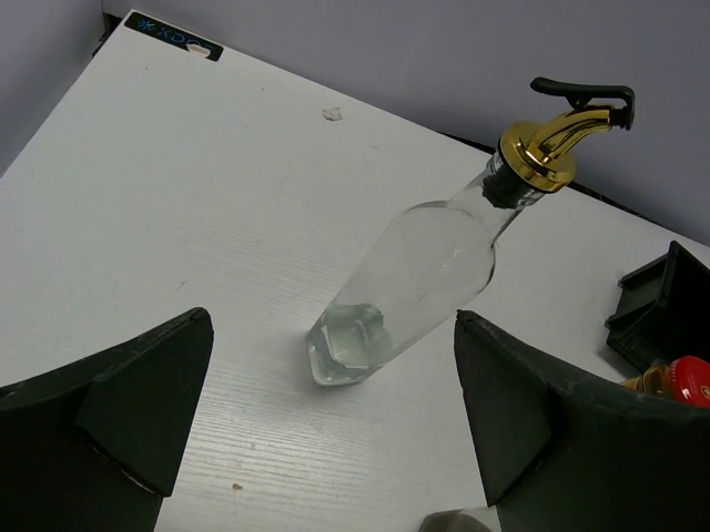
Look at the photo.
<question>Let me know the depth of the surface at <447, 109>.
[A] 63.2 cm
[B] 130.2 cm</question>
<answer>A</answer>
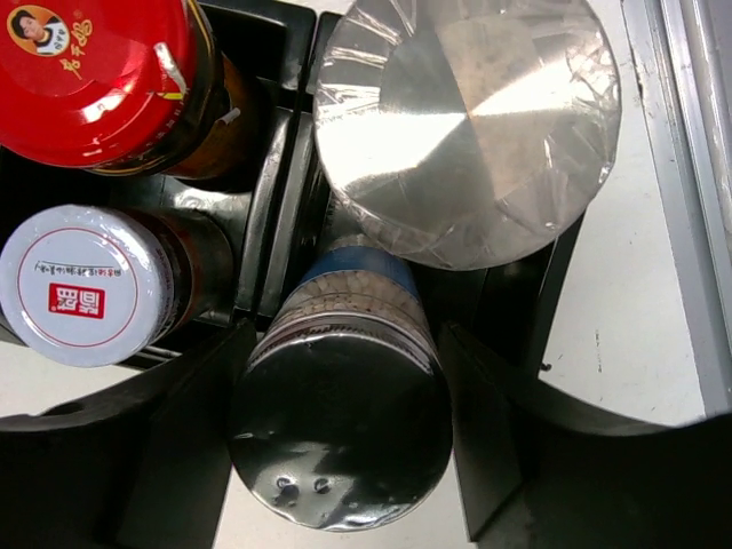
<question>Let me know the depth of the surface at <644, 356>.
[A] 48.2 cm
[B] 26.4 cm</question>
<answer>B</answer>
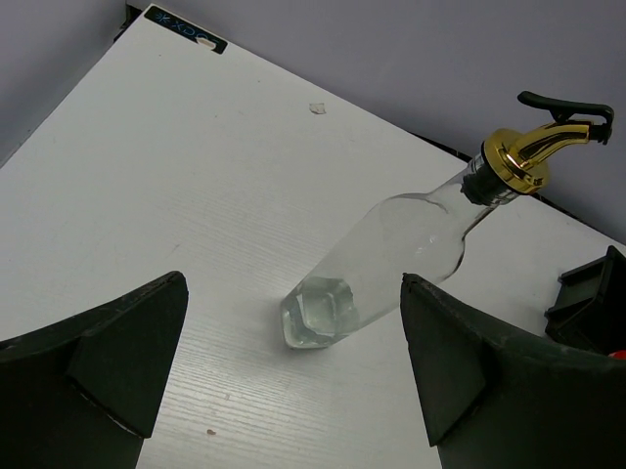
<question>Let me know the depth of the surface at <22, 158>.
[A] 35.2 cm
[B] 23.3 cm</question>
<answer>A</answer>
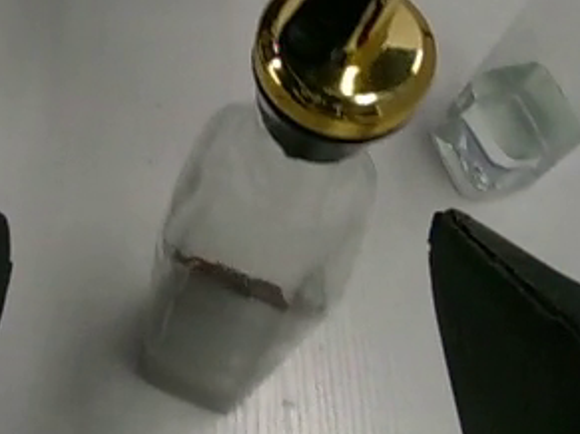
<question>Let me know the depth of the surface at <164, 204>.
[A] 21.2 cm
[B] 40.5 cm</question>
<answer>B</answer>
